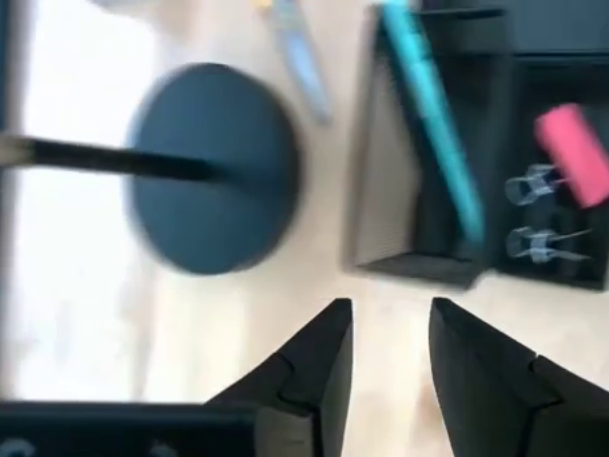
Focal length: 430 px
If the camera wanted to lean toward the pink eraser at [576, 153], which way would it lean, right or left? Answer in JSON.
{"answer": "right"}

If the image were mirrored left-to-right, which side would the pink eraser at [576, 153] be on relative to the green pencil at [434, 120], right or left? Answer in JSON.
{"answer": "left"}

